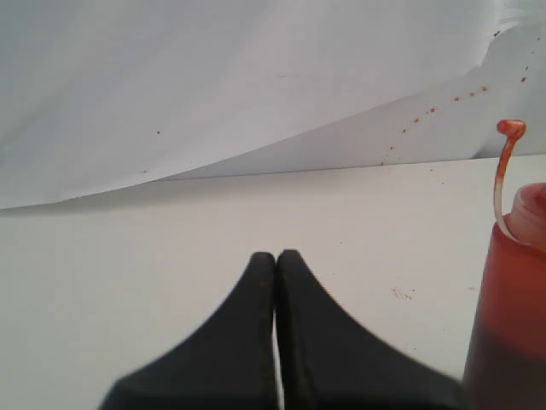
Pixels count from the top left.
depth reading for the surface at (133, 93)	23 in
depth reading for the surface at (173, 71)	22 in
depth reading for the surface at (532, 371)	10 in
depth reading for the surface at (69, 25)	21 in
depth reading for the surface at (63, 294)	18 in
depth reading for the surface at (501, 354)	10 in
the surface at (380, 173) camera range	27 in
